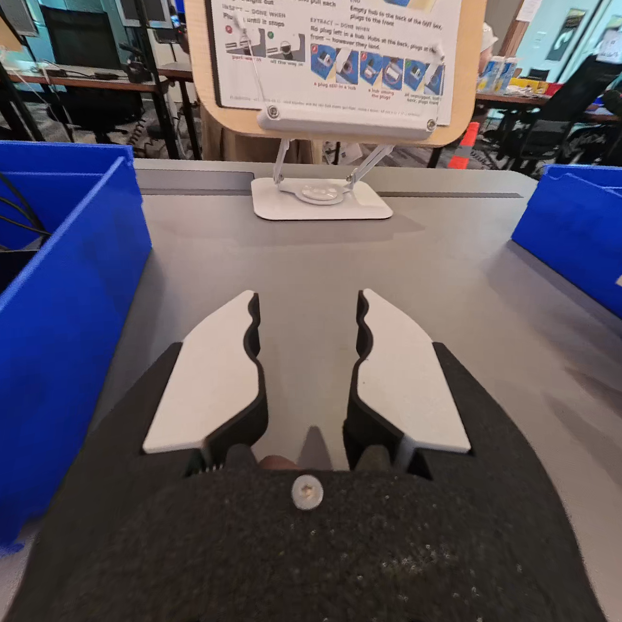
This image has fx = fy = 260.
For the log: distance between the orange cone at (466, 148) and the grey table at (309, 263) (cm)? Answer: 175.0 cm.
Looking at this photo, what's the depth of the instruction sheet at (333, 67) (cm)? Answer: 29.0 cm.
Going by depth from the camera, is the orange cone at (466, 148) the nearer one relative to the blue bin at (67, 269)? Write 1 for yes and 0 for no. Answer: 0
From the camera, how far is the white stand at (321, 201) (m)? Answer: 0.429 m.
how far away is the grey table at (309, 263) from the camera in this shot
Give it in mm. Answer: 319 mm.
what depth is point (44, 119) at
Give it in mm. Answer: 3078 mm.
